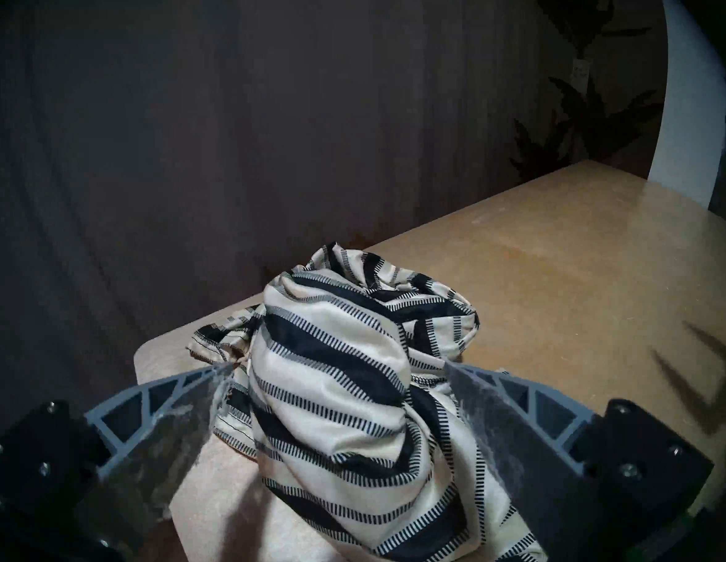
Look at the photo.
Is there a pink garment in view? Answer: no
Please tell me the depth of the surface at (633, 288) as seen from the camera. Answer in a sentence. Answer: It's 0.337 metres away.
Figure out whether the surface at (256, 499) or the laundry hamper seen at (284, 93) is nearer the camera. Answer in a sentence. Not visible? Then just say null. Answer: null
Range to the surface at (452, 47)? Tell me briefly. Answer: About 0.920 metres.
